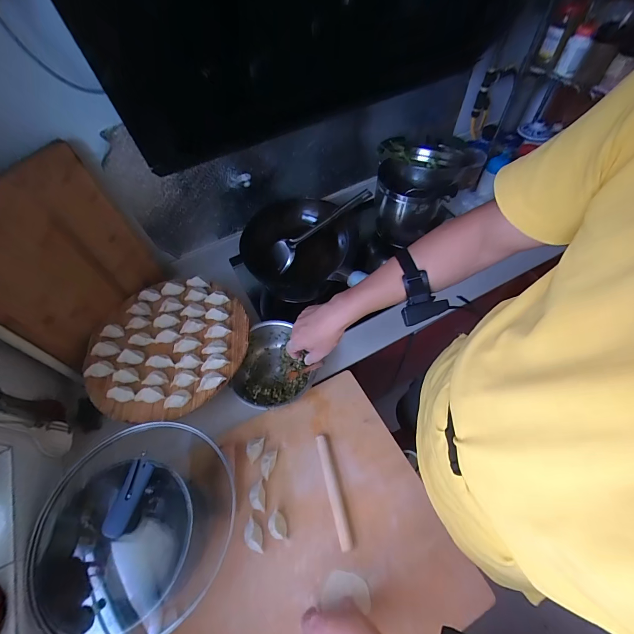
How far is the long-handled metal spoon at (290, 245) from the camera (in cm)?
90.7
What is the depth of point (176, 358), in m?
0.752
